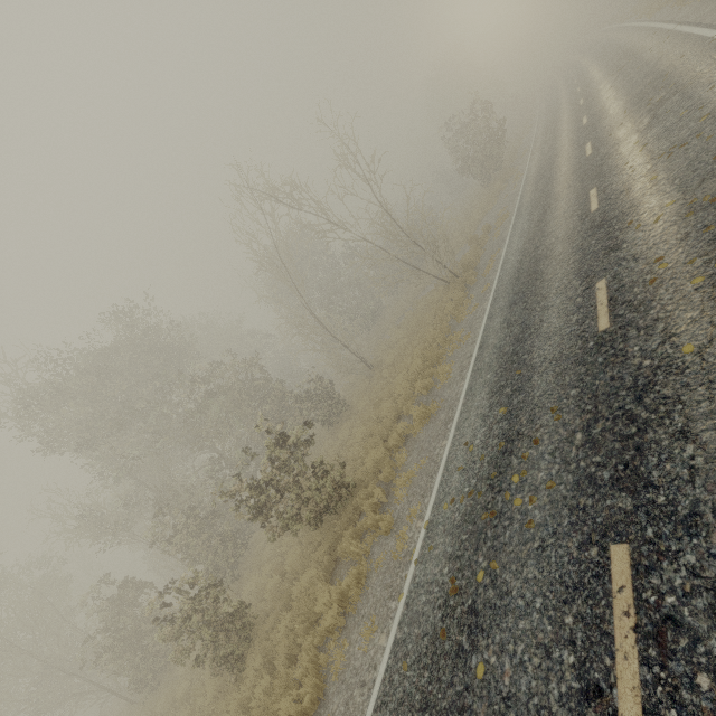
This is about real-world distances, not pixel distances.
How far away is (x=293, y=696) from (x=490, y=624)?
16.7 feet

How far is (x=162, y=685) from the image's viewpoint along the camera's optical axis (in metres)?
15.0

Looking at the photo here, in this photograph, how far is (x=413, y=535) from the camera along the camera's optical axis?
23.1ft

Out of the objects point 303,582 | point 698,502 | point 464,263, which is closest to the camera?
point 698,502

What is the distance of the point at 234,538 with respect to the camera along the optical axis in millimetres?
15695

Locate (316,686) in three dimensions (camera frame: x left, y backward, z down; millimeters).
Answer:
(742, -6336, 5811)

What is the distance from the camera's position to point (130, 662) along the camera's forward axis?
15.5 meters

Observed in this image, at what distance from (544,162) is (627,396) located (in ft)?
57.5

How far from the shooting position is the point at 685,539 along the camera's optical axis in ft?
10.1

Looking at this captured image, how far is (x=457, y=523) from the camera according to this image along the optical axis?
19.2ft

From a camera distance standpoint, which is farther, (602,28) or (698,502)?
(602,28)

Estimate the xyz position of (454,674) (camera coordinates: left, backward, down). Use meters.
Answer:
(-1.12, -4.13, 3.65)

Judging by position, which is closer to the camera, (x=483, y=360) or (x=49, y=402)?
(x=483, y=360)

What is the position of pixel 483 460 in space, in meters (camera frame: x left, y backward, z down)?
(-2.21, -6.29, 1.80)

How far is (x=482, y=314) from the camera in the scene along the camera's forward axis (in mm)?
11734

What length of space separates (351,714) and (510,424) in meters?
5.12

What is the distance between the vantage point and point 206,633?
8625 mm

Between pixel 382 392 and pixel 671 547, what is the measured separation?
1291cm

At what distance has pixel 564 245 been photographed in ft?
30.0

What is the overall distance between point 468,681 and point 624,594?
6.57 feet

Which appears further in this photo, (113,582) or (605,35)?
(605,35)

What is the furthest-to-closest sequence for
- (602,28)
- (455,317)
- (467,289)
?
(602,28), (467,289), (455,317)
